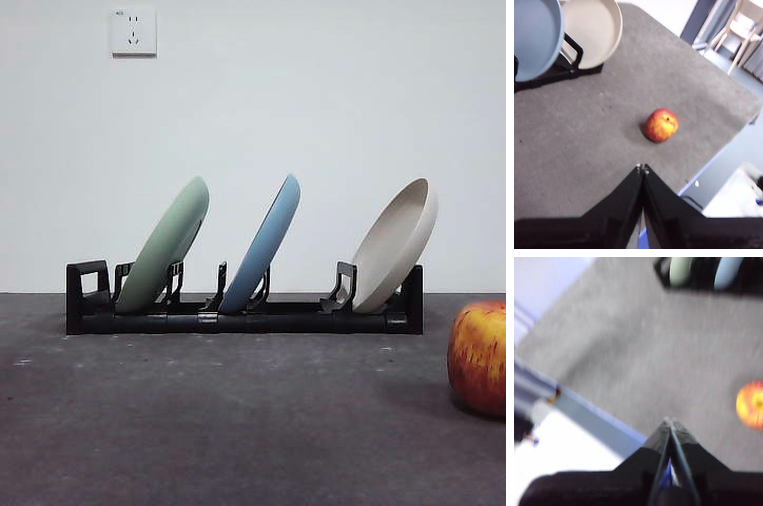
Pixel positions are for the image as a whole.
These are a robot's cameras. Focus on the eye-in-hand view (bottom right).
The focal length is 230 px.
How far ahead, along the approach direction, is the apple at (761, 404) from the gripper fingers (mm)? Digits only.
174
